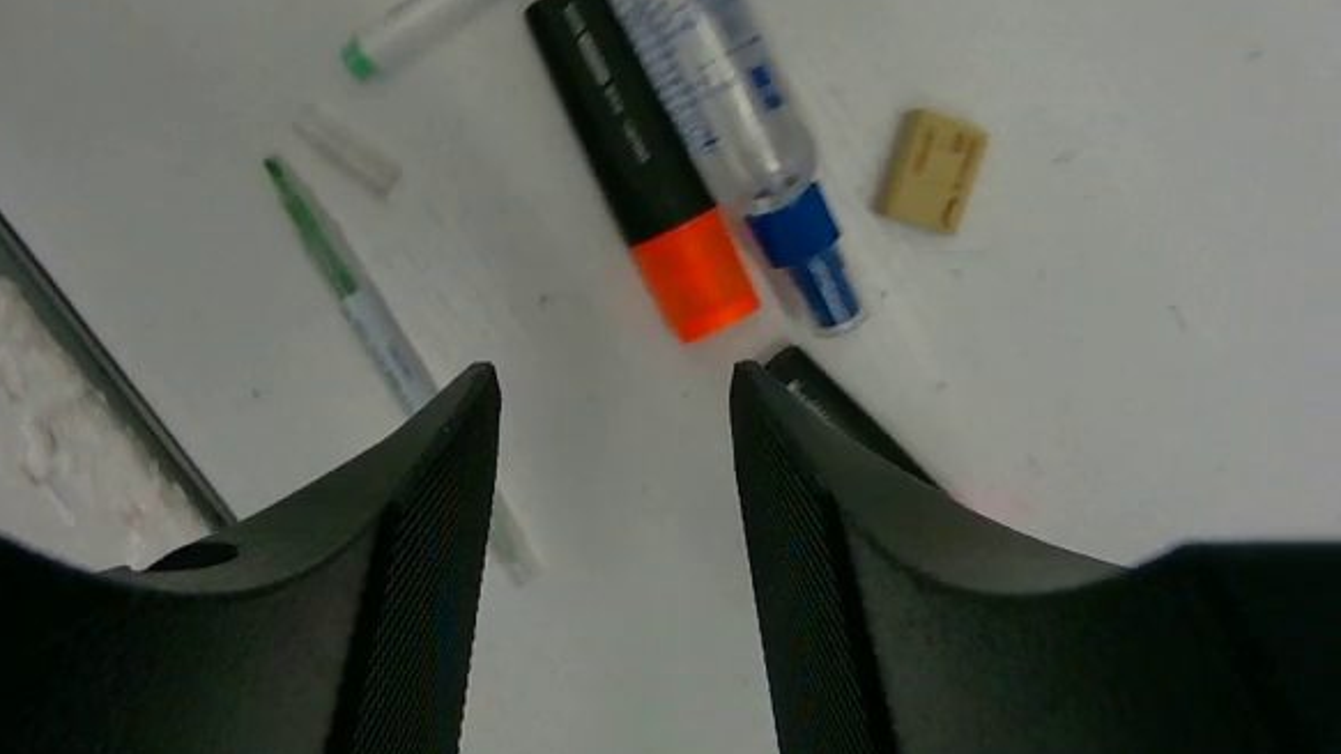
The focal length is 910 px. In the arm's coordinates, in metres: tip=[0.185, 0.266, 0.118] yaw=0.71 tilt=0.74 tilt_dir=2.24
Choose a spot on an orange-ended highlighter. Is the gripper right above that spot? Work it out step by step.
Orange-ended highlighter: at (635, 175)
Where the gripper would land: (603, 250)
Error right in the picture ≈ 0.009 m
Error up in the picture ≈ 0.023 m
Picture right, in the arm's axes = (cos(yaw), sin(yaw)) = (cos(0.71), sin(0.71)) = (0.758, 0.652)
Picture up, in the arm's axes = (-sin(yaw), cos(yaw)) = (-0.652, 0.758)
Move = error right · picture right + error up · picture up = 0.009 · (0.758, 0.652) + 0.023 · (-0.652, 0.758) = (-0.008, 0.023) m
New position = tip + move = (0.185, 0.266) + (-0.008, 0.023) = (0.177, 0.289) m
Length of the move = √((-0.008)² + 0.023²) = 0.024 m
Lined up (within 0.02 m)? 0.024 ≥ 0.02, so no
